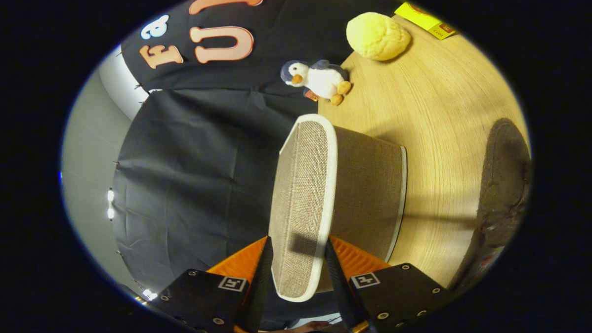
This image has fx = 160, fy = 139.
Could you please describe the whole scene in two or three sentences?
A fisheye view shows a gripper at a woven, fabric-covered bin with pale trim on a light wooden table. A plush penguin and a rounded yellow object sit further back on the table. Black cloth hangs behind, with some decorative letters on it.
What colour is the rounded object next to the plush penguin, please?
Pale yellow
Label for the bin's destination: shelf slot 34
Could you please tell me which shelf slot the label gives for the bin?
The label gives shelf slot 34.
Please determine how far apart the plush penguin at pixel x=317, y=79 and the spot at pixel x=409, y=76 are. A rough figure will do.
~28 centimetres
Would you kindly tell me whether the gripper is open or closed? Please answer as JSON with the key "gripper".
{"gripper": "open"}
